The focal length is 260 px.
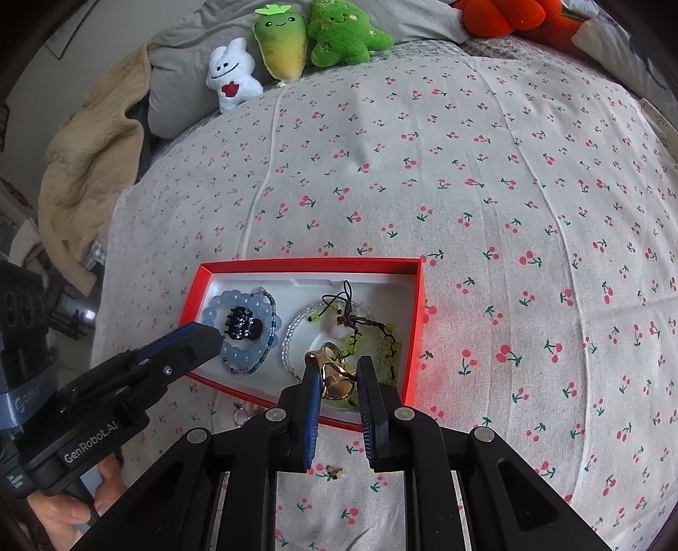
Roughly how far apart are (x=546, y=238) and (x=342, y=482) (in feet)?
0.771

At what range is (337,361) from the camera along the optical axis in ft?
0.427

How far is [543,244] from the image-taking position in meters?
0.153

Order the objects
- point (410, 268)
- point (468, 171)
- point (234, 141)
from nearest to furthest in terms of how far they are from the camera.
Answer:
point (410, 268) → point (468, 171) → point (234, 141)

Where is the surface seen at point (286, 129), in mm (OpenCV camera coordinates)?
(-72, -225, 290)

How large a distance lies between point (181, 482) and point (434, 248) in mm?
199

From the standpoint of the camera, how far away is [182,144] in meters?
0.365

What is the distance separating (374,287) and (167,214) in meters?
0.407

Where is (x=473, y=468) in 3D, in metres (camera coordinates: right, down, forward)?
(0.038, 0.049, 0.056)

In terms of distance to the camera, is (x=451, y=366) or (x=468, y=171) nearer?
(x=451, y=366)

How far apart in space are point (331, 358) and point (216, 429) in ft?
0.492

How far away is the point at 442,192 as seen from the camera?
195 mm

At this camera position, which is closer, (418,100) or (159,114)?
(418,100)

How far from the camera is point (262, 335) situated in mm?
165

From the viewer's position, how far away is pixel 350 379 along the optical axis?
0.408 feet

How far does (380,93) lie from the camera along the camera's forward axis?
0.809ft

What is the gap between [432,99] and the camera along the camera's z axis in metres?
0.227

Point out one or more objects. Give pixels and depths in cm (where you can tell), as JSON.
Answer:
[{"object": "beige blanket", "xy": [93, 161]}, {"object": "gold ring", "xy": [333, 374]}, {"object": "clip", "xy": [242, 324], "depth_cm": 16.7}, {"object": "green bracelet", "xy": [390, 343]}]
